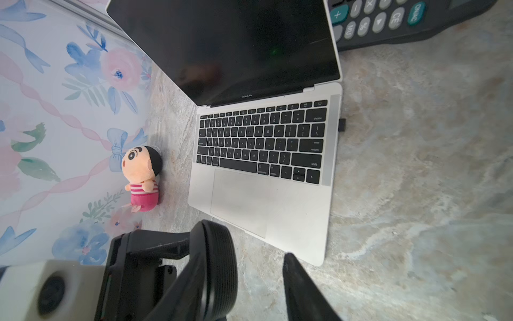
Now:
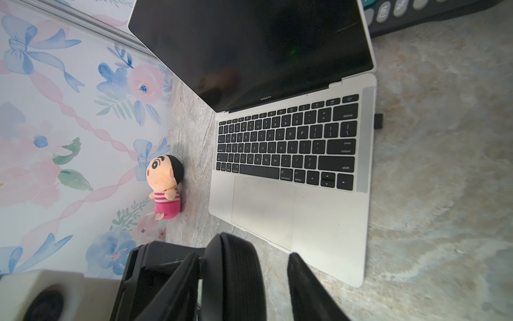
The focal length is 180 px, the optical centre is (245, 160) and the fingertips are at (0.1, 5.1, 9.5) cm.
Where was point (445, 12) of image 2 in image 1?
[396, 38]
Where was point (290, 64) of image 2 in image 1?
[270, 65]
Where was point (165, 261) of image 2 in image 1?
[150, 245]
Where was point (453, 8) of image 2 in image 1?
[401, 36]
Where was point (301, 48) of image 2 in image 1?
[281, 50]
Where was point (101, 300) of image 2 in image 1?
[90, 283]
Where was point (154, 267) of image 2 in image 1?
[139, 251]
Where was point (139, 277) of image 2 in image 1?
[125, 261]
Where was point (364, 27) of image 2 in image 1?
[332, 42]
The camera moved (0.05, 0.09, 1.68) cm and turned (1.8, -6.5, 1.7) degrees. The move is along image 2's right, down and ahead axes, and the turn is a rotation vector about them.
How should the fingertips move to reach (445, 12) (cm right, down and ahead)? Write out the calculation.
Match in image 1: (396, 38)
Lens distortion: small
Without the rotation = (396, 38) rotated by (-1.8, 6.5, -1.7) degrees = (426, 28)
Shift in x = 426 - 445 = -19 px
Pixels from centre = 426 - 245 = 181 px
Depth = (focal length * move right - pixels from centre * move ahead) / shift = (180 * 0.05 - 181 * 1.68) / (-19) = (9 - 304.08) / (-19) = -295.08 / (-19) = 15.5 cm
Right of the camera ~ 17.3 cm
Down from the camera ~ -11.9 cm
Offset = (right, down, depth) - fingertips = (17.3, -11.9, 15.5) - (0.1, 5.1, 9.5) = (17.2, -17.0, 6.0) cm
Would closing now pinch that exact spot? no
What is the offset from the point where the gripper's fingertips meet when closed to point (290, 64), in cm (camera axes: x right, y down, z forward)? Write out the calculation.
Match in image 1: (270, 65)
Lens distortion: small
Without the rotation = (270, 65) rotated by (-1.8, 6.5, -1.7) degrees = (288, 69)
Shift in y = 69 - 64 = 5 px, too small to triangulate
Depth ~ 23.1 cm
Right of the camera ~ 5.8 cm
Down from the camera ~ -11.6 cm
Offset = (right, down, depth) - fingertips = (5.8, -11.6, 23.1) - (0.1, 5.1, 9.5) = (5.7, -16.7, 13.6) cm
Would closing now pinch that exact spot? no
